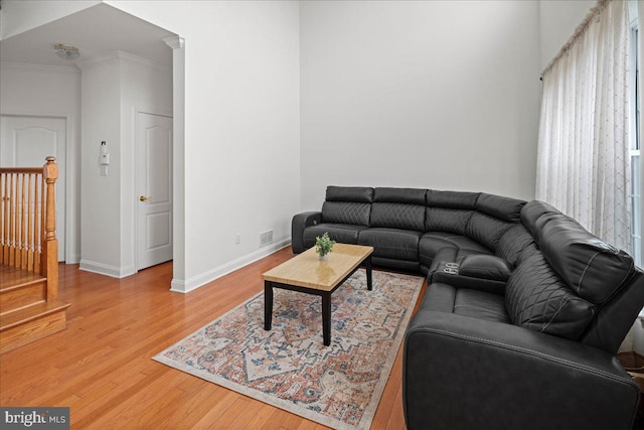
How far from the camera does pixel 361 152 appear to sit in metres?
5.31

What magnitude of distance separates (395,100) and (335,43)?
143 cm

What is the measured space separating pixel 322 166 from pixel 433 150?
1815 mm

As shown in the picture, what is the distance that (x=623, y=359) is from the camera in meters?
1.88

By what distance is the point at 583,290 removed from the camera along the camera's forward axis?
4.33ft

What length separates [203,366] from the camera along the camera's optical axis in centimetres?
212

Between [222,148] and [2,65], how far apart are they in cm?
304

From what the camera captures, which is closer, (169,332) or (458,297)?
(458,297)

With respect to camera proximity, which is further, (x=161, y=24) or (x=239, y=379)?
(x=161, y=24)

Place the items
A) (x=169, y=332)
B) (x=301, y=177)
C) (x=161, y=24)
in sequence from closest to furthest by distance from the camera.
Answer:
1. (x=169, y=332)
2. (x=161, y=24)
3. (x=301, y=177)

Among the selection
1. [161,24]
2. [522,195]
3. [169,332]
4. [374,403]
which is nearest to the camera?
[374,403]

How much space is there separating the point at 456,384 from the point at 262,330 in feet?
5.28

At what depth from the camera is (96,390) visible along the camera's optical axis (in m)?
1.89

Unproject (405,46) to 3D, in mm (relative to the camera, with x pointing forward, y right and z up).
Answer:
(4930, 1244, 2519)

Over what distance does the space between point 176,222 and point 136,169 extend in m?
1.22

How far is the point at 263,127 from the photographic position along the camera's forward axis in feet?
15.5

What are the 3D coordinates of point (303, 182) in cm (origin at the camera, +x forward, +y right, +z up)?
(582, -33, 57)

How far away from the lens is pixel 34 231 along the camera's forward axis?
2.81 metres

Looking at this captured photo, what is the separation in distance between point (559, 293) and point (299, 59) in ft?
17.7

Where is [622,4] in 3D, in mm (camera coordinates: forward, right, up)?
(1958, 1788, 1252)

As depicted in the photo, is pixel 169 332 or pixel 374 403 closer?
pixel 374 403

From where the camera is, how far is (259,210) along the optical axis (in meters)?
4.72

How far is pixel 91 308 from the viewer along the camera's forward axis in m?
3.01
